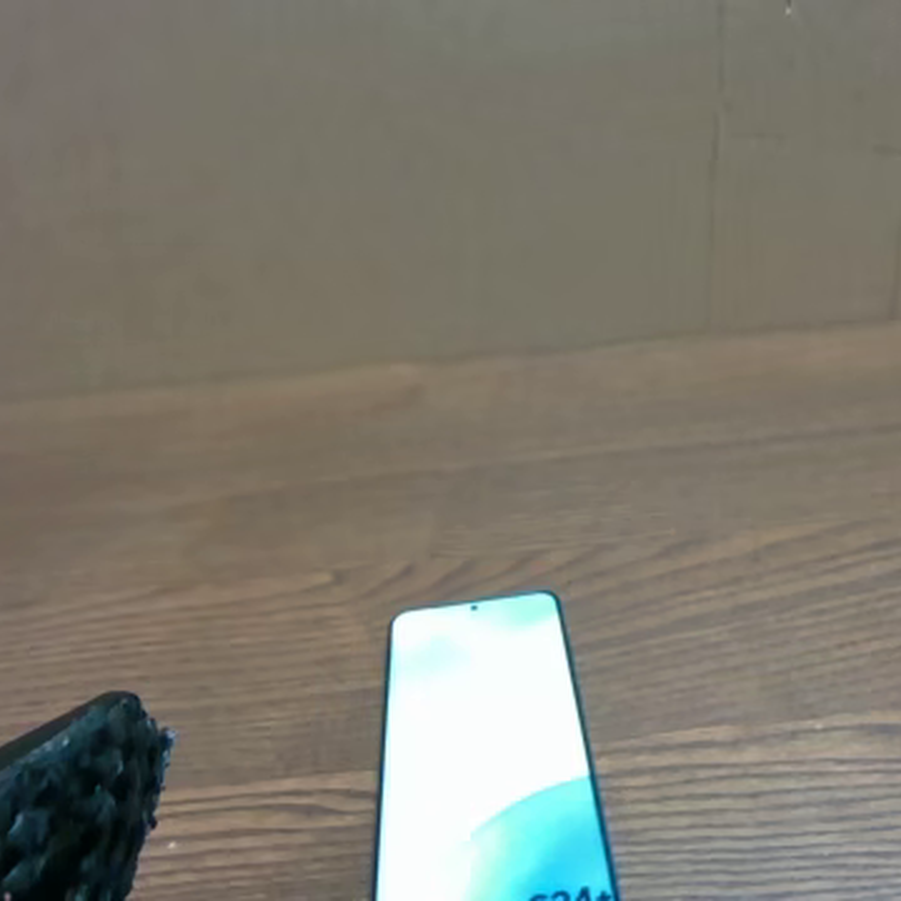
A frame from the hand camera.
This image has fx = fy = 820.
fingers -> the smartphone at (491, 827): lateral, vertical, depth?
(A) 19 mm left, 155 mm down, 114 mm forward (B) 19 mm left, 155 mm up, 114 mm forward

A

